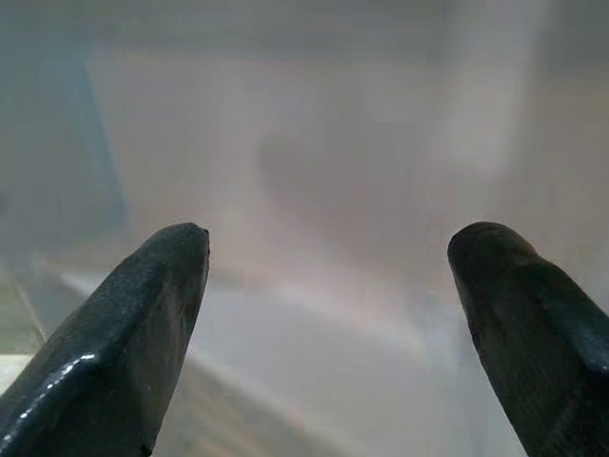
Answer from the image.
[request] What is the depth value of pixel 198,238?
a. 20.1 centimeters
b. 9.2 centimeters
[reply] b
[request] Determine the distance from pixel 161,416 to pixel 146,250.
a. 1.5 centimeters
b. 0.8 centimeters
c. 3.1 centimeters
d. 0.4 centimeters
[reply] c
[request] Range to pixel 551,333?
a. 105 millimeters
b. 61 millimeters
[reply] b
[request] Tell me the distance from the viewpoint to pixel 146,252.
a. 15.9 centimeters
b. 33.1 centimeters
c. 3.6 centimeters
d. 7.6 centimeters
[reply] d
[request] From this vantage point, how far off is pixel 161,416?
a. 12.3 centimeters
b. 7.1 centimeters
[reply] b
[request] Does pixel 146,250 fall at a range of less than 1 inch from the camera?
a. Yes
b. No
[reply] b
